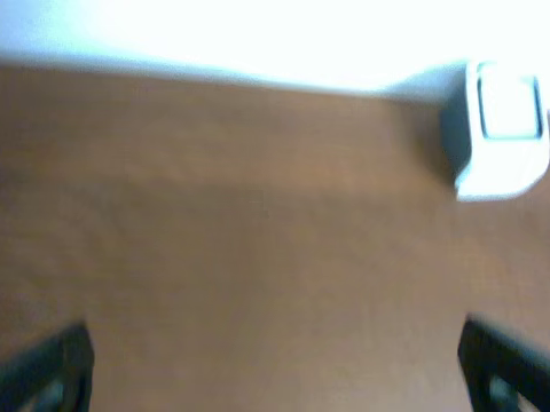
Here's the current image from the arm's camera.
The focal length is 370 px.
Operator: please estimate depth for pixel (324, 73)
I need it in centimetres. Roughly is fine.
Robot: 45
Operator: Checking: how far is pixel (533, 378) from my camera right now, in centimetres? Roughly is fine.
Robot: 7
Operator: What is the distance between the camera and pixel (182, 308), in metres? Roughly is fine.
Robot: 0.33
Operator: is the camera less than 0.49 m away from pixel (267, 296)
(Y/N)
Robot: Y
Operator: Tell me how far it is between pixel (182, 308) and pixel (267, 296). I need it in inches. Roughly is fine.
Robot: 3
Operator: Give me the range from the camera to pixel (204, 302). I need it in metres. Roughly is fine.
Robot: 0.34
